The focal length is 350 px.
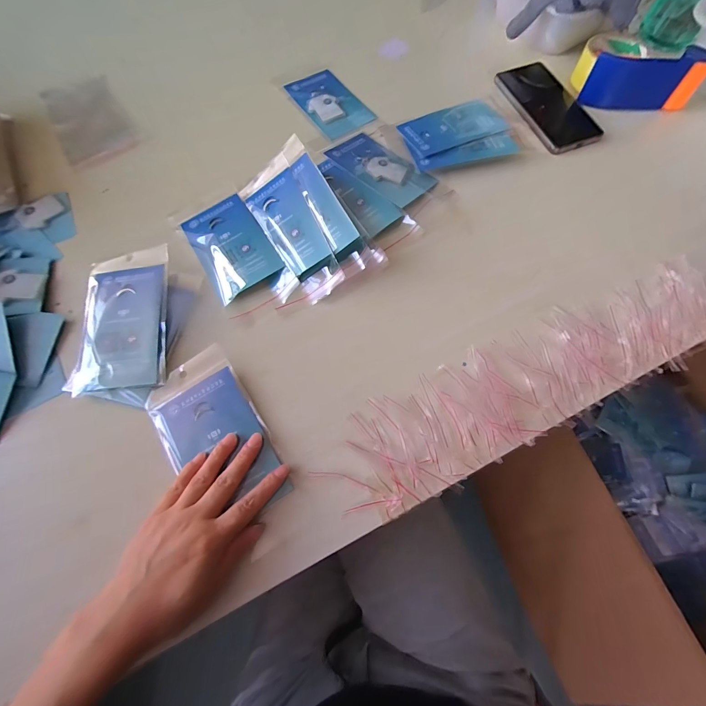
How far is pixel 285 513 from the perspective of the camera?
0.31 m

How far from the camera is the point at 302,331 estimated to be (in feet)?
1.22

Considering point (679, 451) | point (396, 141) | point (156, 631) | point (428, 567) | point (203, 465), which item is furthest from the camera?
point (679, 451)

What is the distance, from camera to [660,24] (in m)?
0.52

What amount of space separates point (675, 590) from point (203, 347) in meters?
1.11

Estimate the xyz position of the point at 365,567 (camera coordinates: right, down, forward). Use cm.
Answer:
(1.5, 25.4, 41.8)

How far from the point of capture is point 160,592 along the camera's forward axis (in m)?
0.25

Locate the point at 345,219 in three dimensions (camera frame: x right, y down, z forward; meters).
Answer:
(-0.009, -0.147, 0.380)

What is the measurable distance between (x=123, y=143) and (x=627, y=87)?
27.47 inches

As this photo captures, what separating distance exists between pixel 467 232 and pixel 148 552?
0.44 meters

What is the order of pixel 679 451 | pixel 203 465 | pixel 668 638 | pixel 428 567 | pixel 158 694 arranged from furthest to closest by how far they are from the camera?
pixel 679 451, pixel 158 694, pixel 668 638, pixel 428 567, pixel 203 465

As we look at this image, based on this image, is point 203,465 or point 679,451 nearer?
point 203,465

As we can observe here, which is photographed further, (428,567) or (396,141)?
(396,141)

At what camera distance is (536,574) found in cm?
70.7

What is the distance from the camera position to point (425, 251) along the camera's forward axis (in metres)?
0.40

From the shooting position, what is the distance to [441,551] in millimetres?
428

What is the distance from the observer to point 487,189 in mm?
444

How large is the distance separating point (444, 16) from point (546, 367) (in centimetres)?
62.6

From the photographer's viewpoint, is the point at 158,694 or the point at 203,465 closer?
the point at 203,465

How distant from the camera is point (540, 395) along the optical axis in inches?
13.48

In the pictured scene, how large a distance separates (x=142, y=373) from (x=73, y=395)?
73 mm

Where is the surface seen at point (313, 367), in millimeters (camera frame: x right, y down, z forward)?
(-41, 14, 357)

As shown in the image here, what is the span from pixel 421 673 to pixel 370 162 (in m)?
0.60
